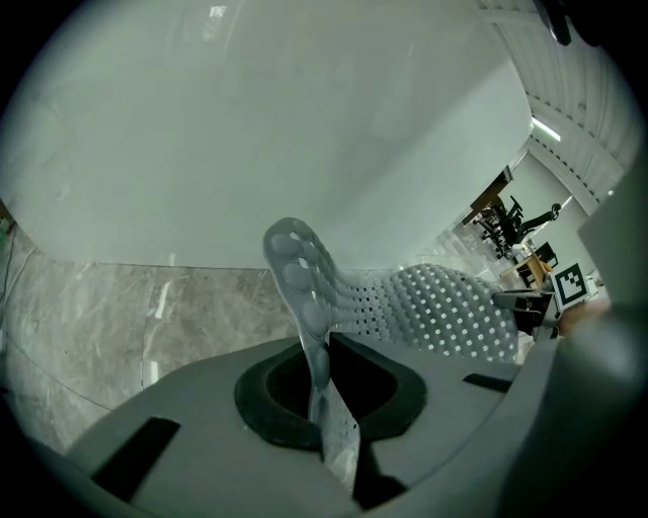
Q1. Of the spot at pixel (220, 334) and the bathtub near (254, 131), which sits deeper in the scene?
A1. the spot at pixel (220, 334)

Q2. What distance separates the spot at pixel (275, 187) from the camera (centimeters)?
A2. 19.3 cm

Q3. What distance separates the spot at pixel (417, 146) from the camera (centimeters)?
A3. 17.0 cm

Q4. what is distance of the spot at pixel (315, 209) to the camera
I need it in centimeters.
A4. 24.2 cm

Q5. distance from the bathtub near (254, 131) to the spot at pixel (220, 334) (centimeters)?
A5. 33.5 cm

Q6. How far back from the lens is the spot at pixel (182, 266) (centimeters)?
A6. 28.1 cm

